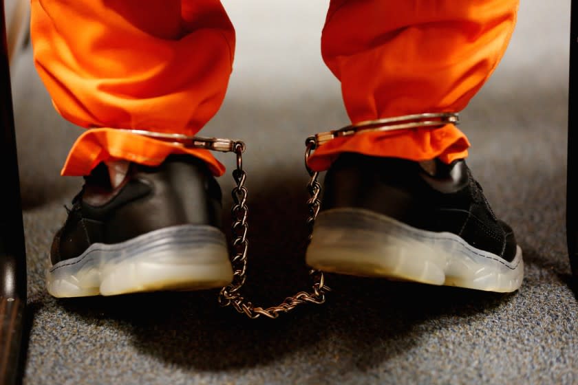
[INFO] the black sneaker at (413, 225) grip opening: 102 millimeters.
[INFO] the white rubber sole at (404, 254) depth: 723 millimeters.
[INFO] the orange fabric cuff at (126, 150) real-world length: 129 millimeters.
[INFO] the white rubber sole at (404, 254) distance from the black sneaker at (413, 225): 31 millimeters.
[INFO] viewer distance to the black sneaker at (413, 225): 742 millimeters.
